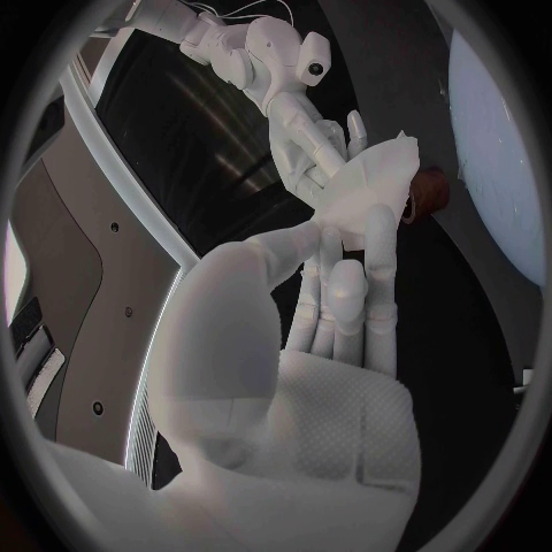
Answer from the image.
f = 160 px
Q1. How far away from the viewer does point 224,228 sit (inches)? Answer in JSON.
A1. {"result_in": 52.5}

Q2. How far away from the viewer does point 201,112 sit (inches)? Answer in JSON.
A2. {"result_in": 29.0}

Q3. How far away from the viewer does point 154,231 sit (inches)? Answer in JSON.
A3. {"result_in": 45.2}

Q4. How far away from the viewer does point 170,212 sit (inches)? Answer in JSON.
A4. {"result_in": 49.7}

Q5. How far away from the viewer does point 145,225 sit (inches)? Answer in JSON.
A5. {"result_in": 42.2}

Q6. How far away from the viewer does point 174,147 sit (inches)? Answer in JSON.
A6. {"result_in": 34.7}

